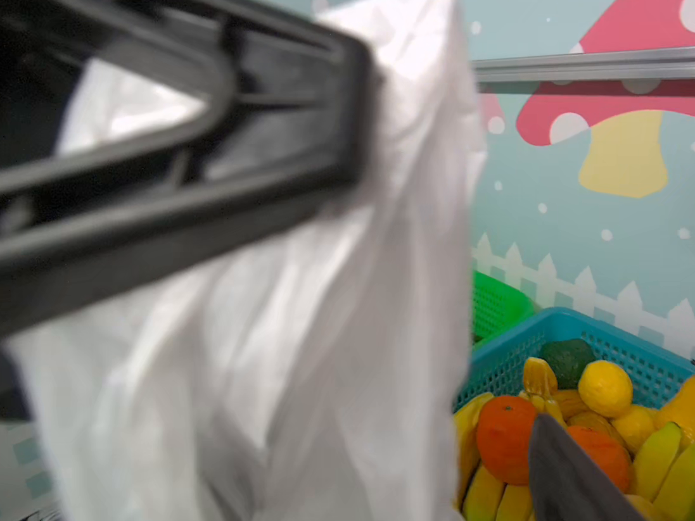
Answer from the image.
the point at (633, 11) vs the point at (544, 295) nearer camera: The point at (633, 11).
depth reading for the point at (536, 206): 24.3 inches.
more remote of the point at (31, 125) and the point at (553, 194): The point at (553, 194).
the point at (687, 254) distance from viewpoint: 18.4 inches.
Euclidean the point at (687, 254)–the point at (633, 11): 10.8 inches.
